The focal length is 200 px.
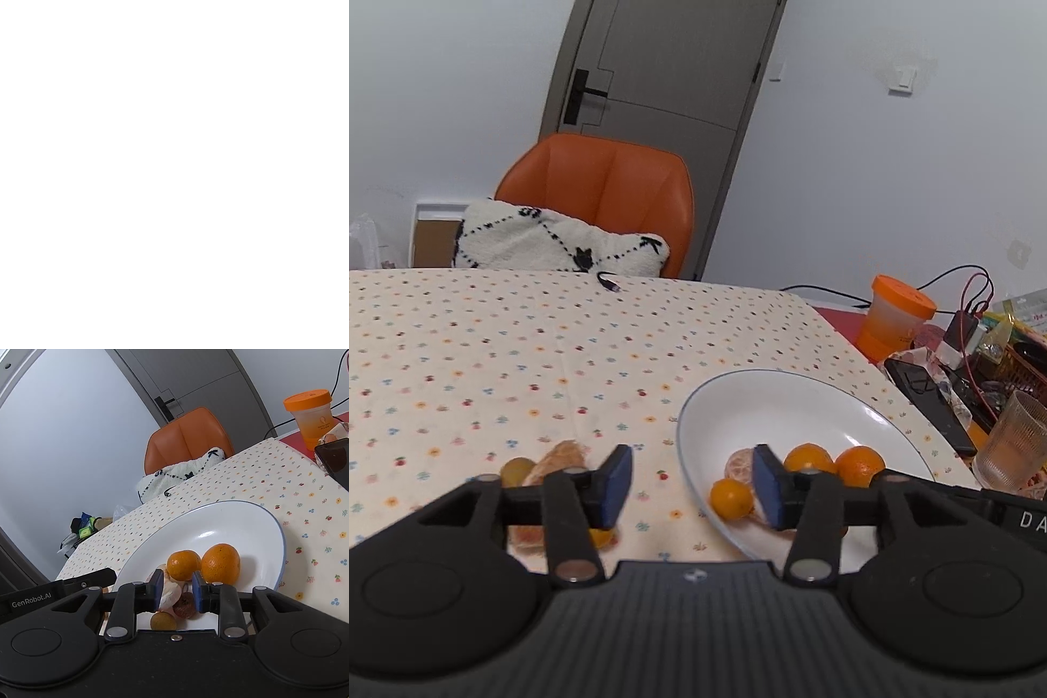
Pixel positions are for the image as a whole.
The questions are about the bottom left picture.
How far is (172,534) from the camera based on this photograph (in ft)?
0.925

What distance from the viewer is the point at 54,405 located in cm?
139.5

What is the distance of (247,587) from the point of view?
17.2 centimetres

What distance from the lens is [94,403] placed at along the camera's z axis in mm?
1415

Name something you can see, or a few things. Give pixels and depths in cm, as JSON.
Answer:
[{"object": "peeled segment", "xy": [170, 590], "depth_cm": 17.2}]

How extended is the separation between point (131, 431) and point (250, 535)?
1.629 metres

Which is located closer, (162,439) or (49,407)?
(162,439)

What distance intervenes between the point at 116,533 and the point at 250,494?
357 mm

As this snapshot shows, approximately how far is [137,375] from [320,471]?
5.354ft

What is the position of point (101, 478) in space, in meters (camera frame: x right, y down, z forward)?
(-0.686, -0.426, 1.781)

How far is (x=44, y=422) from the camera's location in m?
1.471

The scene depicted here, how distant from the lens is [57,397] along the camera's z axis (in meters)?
1.355

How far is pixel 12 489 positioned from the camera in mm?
1840

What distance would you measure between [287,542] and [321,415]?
0.817 feet

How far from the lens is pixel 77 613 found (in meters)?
0.064

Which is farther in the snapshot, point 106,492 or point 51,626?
point 106,492

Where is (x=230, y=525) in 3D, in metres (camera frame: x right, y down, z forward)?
(0.068, 0.002, 0.238)
